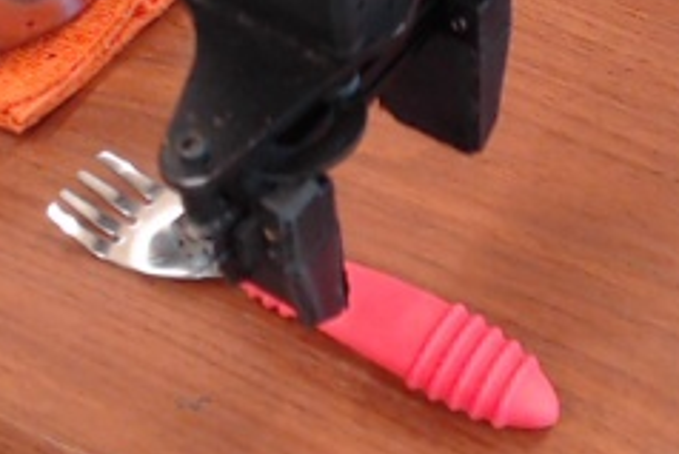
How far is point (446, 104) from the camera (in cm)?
38.3
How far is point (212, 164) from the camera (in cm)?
30.2
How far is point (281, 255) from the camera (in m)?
0.323
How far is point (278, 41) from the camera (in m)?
0.322
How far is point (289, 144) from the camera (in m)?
0.329
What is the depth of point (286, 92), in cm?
31.3
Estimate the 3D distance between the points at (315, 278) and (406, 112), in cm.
6.6
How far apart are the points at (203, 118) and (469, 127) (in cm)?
8.8
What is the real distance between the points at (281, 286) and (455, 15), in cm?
6.7
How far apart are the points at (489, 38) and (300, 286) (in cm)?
6.7
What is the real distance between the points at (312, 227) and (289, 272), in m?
0.010
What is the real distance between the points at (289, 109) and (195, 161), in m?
0.020
